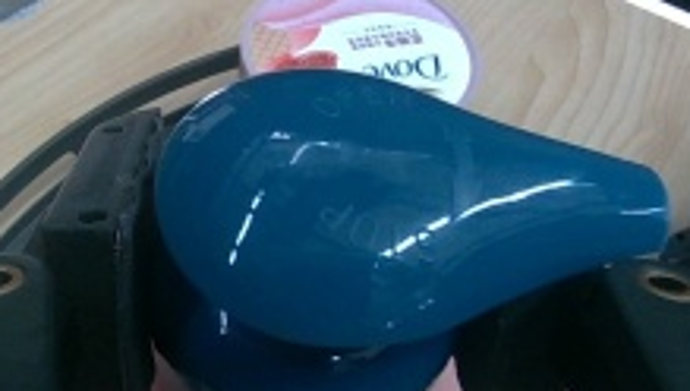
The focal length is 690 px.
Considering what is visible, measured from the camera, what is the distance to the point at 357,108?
8.4 cm

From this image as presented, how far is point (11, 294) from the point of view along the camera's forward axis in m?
0.066

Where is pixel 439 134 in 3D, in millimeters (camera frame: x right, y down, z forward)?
(11, -7, 83)

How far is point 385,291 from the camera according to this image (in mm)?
74

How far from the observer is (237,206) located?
0.075 meters

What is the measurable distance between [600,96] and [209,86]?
0.688 ft

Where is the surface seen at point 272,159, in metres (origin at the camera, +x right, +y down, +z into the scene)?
(-0.008, -0.004, 0.078)

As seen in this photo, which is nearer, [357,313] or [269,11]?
[357,313]

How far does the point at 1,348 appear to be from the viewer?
5.9 cm

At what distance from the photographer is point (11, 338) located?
60mm

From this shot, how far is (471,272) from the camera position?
7.7 centimetres

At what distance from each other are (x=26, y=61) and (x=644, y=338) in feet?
1.139

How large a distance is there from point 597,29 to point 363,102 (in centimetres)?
38.0

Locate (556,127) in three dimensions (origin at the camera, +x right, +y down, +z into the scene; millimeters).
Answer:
(106, -36, 371)

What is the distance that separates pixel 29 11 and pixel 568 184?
36.7 cm

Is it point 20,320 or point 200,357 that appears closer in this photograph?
point 20,320

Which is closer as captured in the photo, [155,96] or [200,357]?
[200,357]

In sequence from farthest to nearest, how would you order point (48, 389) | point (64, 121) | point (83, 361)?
point (64, 121)
point (83, 361)
point (48, 389)

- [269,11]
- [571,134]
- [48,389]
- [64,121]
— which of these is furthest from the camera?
[571,134]

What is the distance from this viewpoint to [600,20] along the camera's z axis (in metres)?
0.432

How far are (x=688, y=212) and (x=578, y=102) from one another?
0.076 m

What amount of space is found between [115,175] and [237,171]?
0.018m

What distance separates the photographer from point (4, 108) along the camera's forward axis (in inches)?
12.62
